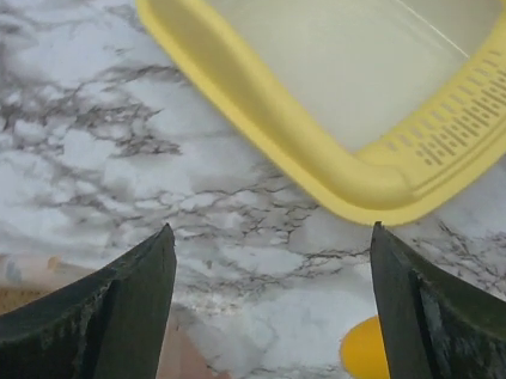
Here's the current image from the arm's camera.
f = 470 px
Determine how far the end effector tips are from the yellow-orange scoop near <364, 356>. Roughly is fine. 28 cm
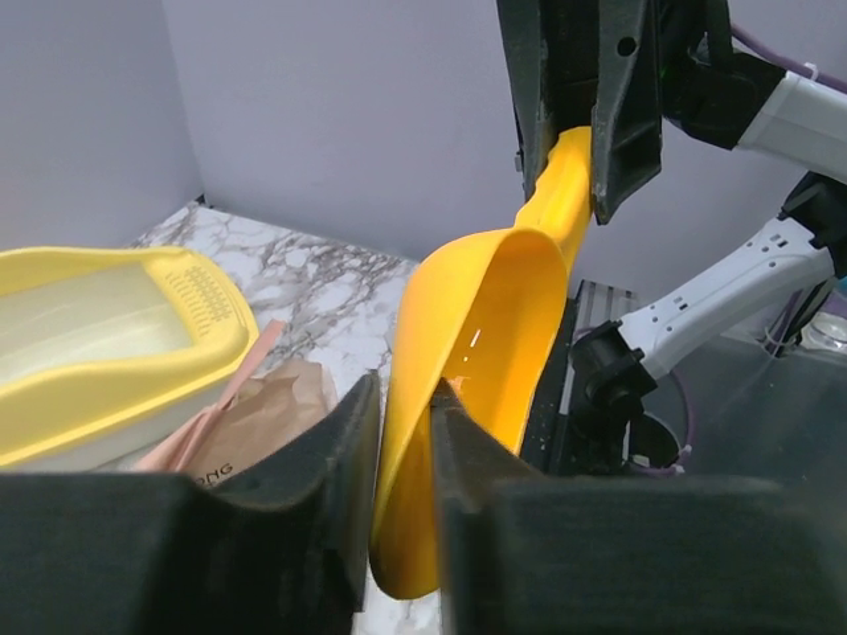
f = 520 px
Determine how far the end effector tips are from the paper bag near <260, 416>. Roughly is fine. 20 cm
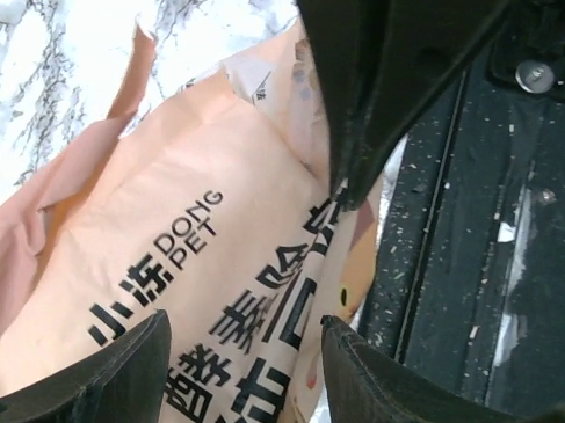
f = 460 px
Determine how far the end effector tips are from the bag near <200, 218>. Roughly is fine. 4 cm
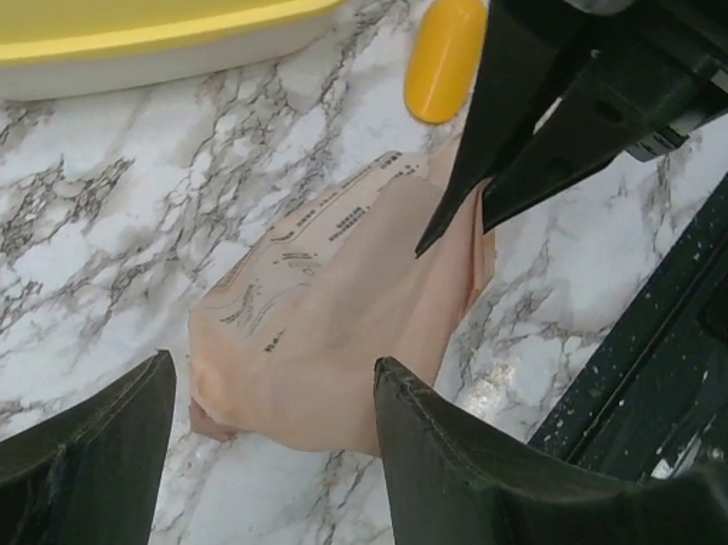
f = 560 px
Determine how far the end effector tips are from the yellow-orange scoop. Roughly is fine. 42 cm
